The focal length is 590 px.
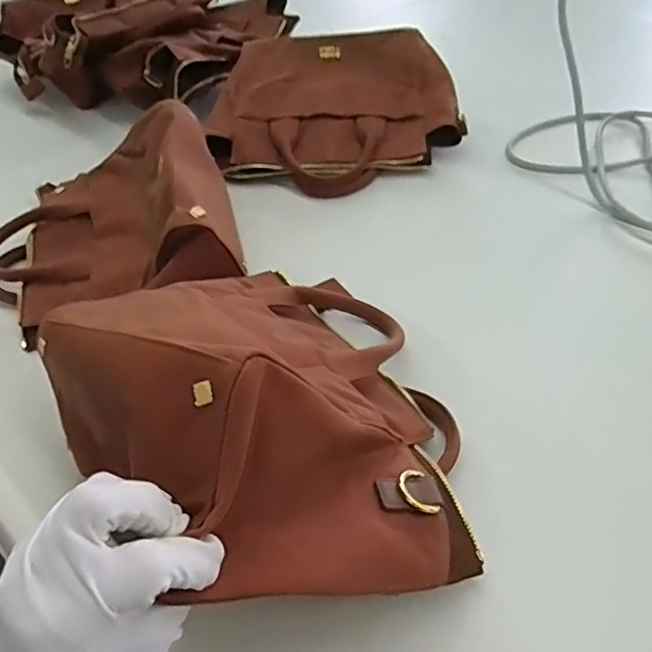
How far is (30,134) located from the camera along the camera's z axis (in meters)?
0.96

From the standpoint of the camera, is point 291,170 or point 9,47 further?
point 9,47

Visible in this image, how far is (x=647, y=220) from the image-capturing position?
562 mm

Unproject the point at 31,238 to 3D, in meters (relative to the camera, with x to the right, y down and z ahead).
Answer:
(-0.302, -0.089, 0.607)

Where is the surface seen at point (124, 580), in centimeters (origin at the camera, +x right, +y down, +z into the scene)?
(-7.5, 9.5, 22.1)

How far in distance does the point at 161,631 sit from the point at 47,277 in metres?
0.39

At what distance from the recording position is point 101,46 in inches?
30.52

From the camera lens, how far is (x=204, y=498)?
261 millimetres

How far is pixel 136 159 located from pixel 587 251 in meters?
0.45

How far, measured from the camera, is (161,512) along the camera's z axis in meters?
0.24

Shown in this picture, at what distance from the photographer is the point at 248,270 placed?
0.53 metres

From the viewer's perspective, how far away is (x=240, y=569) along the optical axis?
0.869 ft

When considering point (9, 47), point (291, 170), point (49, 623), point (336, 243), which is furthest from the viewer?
point (9, 47)

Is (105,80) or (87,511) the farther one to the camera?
(105,80)

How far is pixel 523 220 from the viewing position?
588 mm

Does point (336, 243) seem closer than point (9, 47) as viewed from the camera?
Yes

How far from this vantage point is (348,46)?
737mm

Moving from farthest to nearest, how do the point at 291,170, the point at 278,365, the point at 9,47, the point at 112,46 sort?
the point at 9,47, the point at 112,46, the point at 291,170, the point at 278,365

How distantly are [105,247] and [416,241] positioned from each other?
0.30 metres

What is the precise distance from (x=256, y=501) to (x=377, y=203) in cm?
42.6

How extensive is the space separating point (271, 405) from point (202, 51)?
668 mm

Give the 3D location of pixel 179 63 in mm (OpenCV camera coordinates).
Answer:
(-183, -328, 739)

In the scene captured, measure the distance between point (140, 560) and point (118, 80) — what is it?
742 mm
